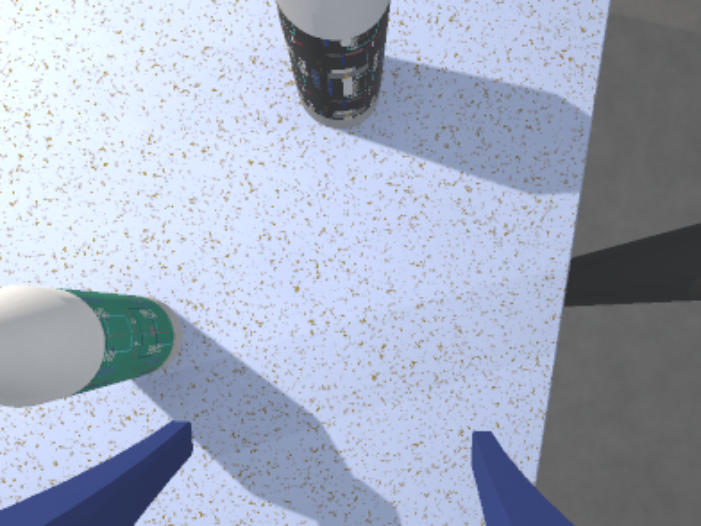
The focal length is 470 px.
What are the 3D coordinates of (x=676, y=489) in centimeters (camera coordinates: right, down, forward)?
(76.2, 53.0, 96.2)

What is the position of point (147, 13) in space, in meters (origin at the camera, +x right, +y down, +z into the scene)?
(-0.130, -0.159, 0.351)

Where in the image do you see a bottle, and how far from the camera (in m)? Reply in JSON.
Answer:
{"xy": [18, 346], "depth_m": 0.186}

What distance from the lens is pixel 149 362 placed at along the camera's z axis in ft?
0.923

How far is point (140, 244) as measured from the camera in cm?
33.2

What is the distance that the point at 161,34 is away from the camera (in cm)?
34.9

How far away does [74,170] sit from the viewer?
0.339m

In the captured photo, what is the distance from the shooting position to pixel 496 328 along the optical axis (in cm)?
32.2

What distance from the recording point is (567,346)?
3.306ft

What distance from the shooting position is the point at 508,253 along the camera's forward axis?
32.8 centimetres

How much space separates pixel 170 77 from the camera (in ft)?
1.134
